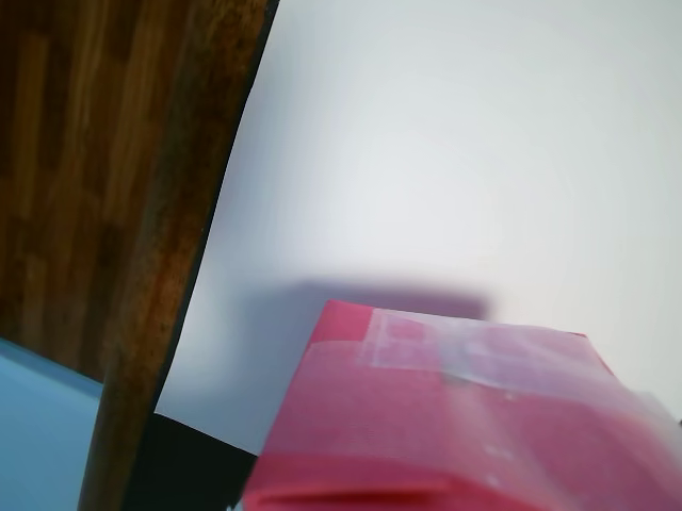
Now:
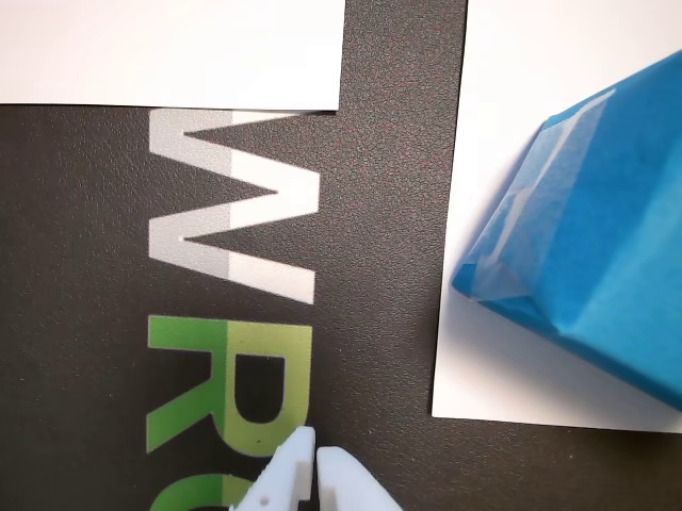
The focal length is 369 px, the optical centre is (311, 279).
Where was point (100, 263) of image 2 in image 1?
out of view
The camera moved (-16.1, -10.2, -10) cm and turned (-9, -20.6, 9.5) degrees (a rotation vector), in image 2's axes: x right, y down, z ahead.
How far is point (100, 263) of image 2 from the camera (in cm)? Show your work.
In image 1: out of view, so can't triangulate
Depth by eye ≈ 12.0 cm
